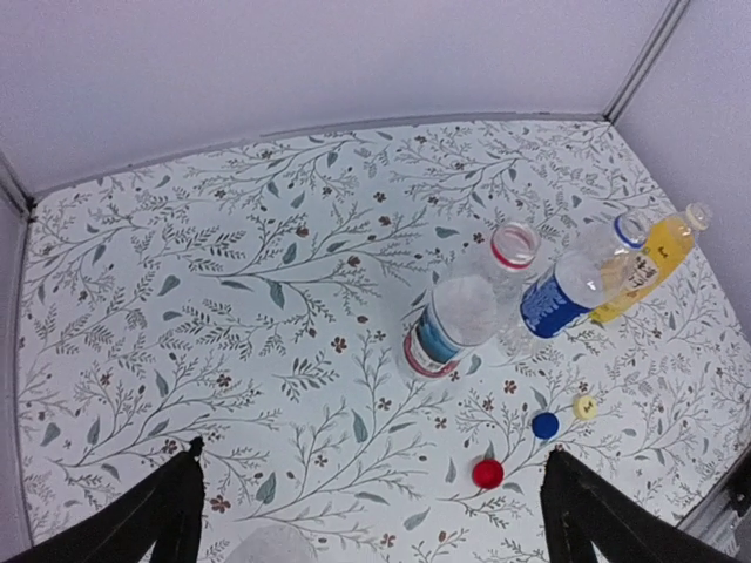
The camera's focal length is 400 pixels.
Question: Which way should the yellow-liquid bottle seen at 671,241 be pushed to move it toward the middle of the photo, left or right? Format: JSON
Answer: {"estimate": "left"}

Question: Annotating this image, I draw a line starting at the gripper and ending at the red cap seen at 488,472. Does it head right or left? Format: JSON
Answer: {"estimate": "right"}

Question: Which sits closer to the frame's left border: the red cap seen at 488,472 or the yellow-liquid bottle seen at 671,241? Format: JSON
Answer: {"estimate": "the red cap"}

